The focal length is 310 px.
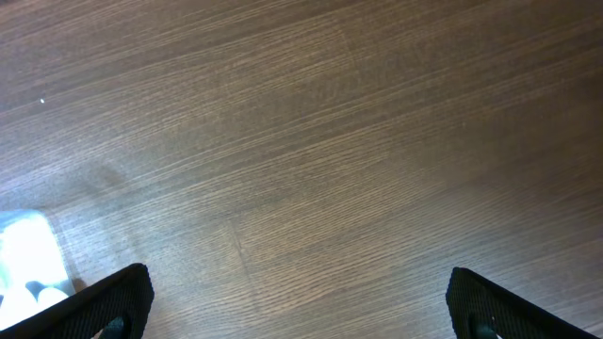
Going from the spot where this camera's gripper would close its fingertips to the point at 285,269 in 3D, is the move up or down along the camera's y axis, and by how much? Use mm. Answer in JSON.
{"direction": "down", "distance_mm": 63}

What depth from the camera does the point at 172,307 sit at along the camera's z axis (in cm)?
29.4

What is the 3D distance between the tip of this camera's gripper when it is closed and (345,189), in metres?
0.208

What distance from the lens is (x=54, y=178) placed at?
0.981ft

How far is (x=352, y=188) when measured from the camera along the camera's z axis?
298mm

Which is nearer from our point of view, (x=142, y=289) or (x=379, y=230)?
(x=142, y=289)

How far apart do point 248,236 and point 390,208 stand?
14.1 cm

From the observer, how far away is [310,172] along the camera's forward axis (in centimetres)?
29.9

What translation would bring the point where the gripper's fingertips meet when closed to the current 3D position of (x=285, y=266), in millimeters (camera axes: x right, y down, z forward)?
(-13, 60, 201)

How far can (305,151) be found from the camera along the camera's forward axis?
29.9cm

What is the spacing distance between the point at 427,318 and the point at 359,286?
0.072 meters

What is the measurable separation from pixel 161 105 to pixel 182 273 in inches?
6.52

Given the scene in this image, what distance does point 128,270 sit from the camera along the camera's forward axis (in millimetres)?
85

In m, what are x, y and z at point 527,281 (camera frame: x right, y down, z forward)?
(0.222, 0.110, 0.294)

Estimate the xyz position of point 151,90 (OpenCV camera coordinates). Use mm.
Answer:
(-146, -77, 302)

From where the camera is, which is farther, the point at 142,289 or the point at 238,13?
the point at 238,13

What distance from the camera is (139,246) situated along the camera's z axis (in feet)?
0.973

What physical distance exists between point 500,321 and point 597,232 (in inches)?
13.09

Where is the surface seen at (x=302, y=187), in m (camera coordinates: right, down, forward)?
(0.004, 0.019, 0.298)

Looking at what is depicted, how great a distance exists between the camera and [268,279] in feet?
0.968

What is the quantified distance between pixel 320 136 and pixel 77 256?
10.45 inches

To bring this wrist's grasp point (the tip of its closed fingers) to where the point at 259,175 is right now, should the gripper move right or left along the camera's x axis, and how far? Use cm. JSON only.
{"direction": "left", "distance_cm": 3.8}

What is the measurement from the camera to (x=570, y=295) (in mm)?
293

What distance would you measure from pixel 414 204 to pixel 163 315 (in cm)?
26.6

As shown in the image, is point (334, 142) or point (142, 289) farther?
point (334, 142)
